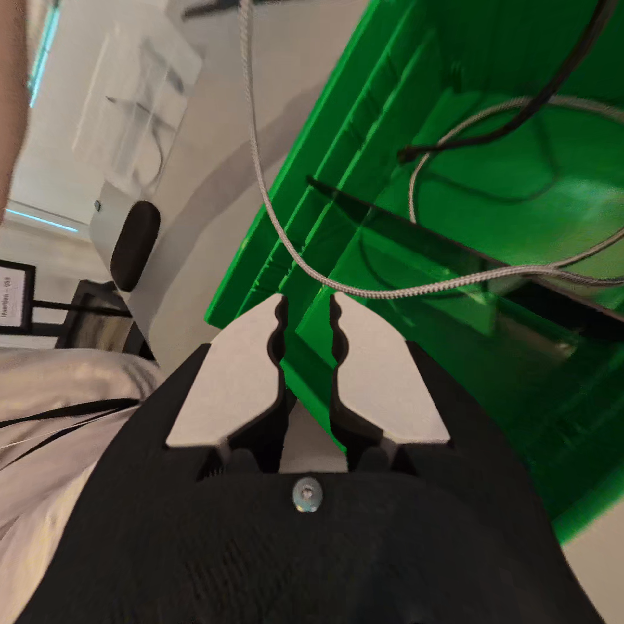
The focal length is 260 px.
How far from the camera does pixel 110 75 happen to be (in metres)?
0.52

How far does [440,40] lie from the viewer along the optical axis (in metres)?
0.19

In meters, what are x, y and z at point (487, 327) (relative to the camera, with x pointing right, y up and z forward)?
(0.124, -0.011, 0.186)

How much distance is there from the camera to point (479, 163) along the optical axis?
20.4 cm

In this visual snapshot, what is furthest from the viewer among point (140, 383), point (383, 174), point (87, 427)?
point (140, 383)

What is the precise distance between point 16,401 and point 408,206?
1.603 ft

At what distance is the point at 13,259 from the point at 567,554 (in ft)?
10.78

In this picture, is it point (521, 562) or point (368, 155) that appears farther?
point (368, 155)

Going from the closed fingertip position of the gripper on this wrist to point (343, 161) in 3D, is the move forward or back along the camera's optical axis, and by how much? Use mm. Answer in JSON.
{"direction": "forward", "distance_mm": 60}

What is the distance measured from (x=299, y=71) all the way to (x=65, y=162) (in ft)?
9.50

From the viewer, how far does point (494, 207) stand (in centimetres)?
19.3

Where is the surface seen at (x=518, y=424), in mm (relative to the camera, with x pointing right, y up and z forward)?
(125, -68, 159)

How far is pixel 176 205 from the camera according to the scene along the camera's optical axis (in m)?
0.48

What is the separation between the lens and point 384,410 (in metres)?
0.07

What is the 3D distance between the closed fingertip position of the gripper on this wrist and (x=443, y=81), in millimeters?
228

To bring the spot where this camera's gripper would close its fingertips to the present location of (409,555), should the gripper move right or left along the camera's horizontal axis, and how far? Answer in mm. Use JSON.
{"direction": "right", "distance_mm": 17}

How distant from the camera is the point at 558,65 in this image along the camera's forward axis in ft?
0.54

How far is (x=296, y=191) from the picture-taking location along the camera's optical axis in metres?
0.20

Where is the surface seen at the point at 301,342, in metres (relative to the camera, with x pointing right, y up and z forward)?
(-0.011, -0.031, 0.269)

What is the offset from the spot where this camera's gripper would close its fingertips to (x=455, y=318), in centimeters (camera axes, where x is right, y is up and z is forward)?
(11.0, -1.2, 5.3)

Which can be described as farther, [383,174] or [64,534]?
[383,174]

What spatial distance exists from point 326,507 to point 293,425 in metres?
0.24

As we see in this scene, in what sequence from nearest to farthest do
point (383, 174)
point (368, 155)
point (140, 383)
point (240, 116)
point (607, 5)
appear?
1. point (607, 5)
2. point (368, 155)
3. point (383, 174)
4. point (240, 116)
5. point (140, 383)

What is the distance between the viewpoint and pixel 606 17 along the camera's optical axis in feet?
0.29

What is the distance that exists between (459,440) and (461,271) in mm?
147

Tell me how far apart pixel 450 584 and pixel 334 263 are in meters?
0.24

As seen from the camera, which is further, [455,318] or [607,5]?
[455,318]
